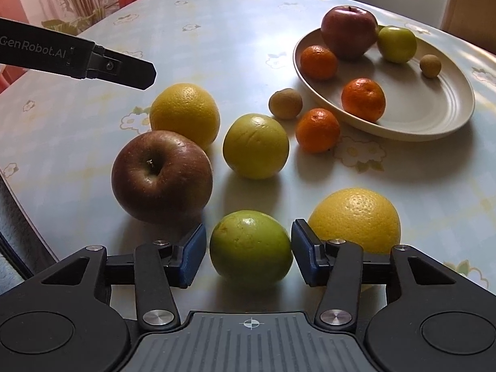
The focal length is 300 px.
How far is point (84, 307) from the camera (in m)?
0.05
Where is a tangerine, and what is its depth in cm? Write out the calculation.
Pixel: (317, 131)
Edges: (297, 141), (337, 121)
Size in pixels = √((337 - 297)² + (141 - 121)²) = 45 px
Real size ≈ 3.5 cm
Depth = focal length × real size / size in pixels = 300 × 3.5 / 45 = 23.3 cm
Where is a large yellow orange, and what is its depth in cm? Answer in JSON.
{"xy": [355, 219], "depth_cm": 15.3}
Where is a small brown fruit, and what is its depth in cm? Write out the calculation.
Pixel: (285, 103)
Edges: (268, 104), (302, 104)
Size in pixels = 302 - 268 = 34 px
Real size ≈ 3.0 cm
Depth = focal length × real size / size in pixels = 300 × 3.0 / 34 = 26.5 cm
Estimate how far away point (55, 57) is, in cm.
11.2
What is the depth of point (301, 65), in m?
0.29
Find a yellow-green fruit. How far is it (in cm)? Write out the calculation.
Pixel: (256, 147)
Edges: (225, 136), (288, 157)
Size in pixels = √((288 - 225)² + (157 - 136)²) = 66 px
Real size ≈ 4.6 cm
Depth = focal length × real size / size in pixels = 300 × 4.6 / 66 = 20.9 cm
